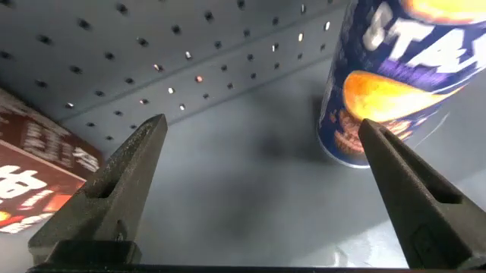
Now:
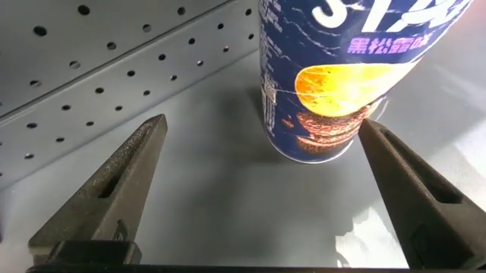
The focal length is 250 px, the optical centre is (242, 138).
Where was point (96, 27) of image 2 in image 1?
[212, 28]
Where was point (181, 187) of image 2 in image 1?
[253, 166]
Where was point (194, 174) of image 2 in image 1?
[264, 157]
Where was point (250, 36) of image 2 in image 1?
[322, 47]
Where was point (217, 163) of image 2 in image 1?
[285, 150]
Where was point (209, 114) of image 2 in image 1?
[279, 109]
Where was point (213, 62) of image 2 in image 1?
[286, 66]
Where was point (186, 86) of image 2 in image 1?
[261, 83]
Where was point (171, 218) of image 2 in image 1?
[244, 189]
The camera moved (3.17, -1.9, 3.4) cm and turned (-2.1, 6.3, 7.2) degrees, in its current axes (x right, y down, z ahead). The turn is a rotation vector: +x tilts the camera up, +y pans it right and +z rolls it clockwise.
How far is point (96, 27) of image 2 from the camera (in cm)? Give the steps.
Match in image 1: (212, 28)
Lens distortion: small
Without the rotation = (212, 28) rotated by (2.1, -6.3, -7.2) degrees = (168, 21)
Disparity in x = 168 - 96 = 72 px
Pixels from centre = 168 - 242 = -74 px
Depth = (focal length * move right - pixels from centre * move ahead) / disparity = (250 * 3.17 - (-74) * 3.4) / 72 = (792.5 - (-251.6)) / 72 = 1044.1 / 72 = 14.5 cm
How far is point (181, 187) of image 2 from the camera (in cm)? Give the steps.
Match in image 1: (253, 166)
Lens distortion: small
Without the rotation = (253, 166) rotated by (2.1, -6.3, -7.2) degrees = (228, 157)
Disparity in x = 228 - 181 = 47 px
Pixels from centre = 228 - 242 = -14 px
Depth = (focal length * move right - pixels from centre * move ahead) / disparity = (250 * 3.17 - (-14) * 3.4) / 47 = (792.5 - (-47.6)) / 47 = 840.1 / 47 = 17.9 cm
